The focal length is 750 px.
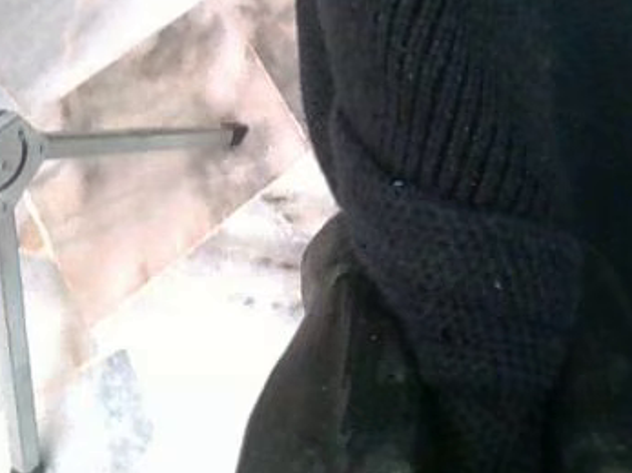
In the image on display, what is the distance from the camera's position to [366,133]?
0.063 meters

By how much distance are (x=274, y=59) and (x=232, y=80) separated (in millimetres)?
64

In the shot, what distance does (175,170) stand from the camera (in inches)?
37.54

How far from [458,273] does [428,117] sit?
1.3 cm

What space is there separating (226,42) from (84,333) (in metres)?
0.423

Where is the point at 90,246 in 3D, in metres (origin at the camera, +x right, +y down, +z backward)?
(-0.271, 0.010, -0.930)

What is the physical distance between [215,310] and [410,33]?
0.825 m

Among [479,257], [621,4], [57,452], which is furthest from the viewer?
[57,452]

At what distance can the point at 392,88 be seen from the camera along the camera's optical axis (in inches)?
2.40

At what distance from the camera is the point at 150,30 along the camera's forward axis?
1052 millimetres

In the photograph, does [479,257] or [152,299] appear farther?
[152,299]

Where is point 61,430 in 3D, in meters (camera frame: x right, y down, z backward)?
(-0.272, 0.206, -0.848)

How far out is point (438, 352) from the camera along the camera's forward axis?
61mm

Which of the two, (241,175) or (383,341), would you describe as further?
(241,175)

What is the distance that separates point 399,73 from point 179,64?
1.003 m

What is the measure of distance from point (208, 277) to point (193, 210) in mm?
92

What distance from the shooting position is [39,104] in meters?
1.030

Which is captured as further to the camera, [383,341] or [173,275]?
[173,275]

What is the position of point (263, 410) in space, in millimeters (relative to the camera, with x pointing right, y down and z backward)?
(-4, 15, -66)

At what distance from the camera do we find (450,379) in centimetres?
6.1

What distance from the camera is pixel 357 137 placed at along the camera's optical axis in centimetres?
6.4

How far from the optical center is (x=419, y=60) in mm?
60

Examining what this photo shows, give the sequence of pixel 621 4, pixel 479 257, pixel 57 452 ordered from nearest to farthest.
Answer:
pixel 479 257 → pixel 621 4 → pixel 57 452
